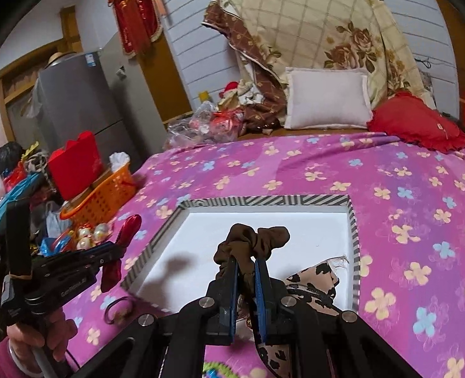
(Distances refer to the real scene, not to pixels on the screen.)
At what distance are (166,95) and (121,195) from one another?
1.018 m

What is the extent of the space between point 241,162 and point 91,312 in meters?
0.556

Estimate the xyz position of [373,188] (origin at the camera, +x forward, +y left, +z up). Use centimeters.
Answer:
(31.6, -27.5, 1.1)

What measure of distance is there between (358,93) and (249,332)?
96.5 cm

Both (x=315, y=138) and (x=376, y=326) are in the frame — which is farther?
(x=315, y=138)

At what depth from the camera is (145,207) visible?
1.804 ft

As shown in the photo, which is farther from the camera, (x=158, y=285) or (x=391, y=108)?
(x=391, y=108)

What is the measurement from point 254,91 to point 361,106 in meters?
0.528

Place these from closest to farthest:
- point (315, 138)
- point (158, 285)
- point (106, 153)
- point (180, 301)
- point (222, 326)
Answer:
point (222, 326), point (180, 301), point (158, 285), point (315, 138), point (106, 153)

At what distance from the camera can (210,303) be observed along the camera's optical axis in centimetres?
7.1

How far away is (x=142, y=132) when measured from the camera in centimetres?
164.9

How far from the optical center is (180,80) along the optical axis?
1.213m

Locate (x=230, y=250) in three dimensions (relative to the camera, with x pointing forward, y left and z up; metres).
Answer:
(0.134, 0.002, -0.044)

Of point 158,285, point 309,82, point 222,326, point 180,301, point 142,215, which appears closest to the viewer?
point 222,326

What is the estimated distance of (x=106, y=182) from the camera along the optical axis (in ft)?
1.860

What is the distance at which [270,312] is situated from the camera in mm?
66

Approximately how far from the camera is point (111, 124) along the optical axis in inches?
49.31

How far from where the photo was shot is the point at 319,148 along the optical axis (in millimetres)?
463

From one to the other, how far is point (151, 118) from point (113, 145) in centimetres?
41.6

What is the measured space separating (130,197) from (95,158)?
204 mm

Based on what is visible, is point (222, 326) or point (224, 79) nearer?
point (222, 326)

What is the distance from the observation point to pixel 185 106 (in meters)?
1.325

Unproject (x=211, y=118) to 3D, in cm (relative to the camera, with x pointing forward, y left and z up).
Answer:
(101.9, 11.5, 38.4)
